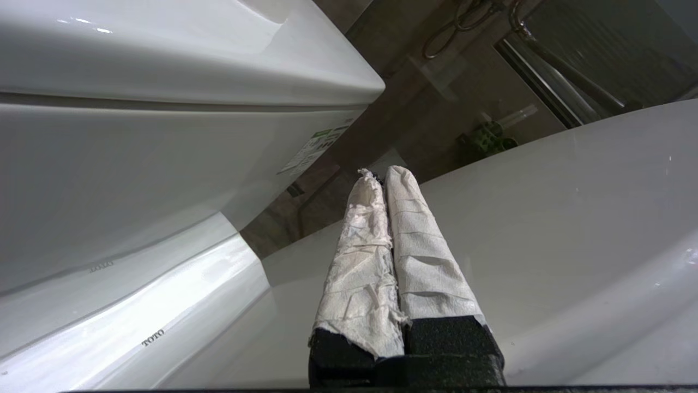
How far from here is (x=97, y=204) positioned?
18.7cm

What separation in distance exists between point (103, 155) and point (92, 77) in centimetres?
5.0

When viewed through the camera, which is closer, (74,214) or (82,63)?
(82,63)

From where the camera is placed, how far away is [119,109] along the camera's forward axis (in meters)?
0.15

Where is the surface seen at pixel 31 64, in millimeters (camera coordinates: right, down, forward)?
(-97, -42, 106)

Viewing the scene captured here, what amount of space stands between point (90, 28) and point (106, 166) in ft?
0.26

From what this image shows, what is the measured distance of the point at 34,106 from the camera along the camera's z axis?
119 mm

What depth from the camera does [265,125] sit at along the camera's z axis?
267 mm

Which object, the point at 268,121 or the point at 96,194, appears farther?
the point at 268,121

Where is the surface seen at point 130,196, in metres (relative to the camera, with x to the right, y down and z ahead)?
(-0.130, -0.003, 0.208)

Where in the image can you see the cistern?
(163, 164)

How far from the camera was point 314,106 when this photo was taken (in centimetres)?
31.2

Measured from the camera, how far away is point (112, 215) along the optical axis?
20.9 centimetres

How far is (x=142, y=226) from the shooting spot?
0.25m

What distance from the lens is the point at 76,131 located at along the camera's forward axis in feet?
0.46

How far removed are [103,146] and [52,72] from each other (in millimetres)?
50

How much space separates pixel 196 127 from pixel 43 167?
0.07 m

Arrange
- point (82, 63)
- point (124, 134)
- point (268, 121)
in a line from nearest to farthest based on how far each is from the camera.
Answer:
1. point (82, 63)
2. point (124, 134)
3. point (268, 121)
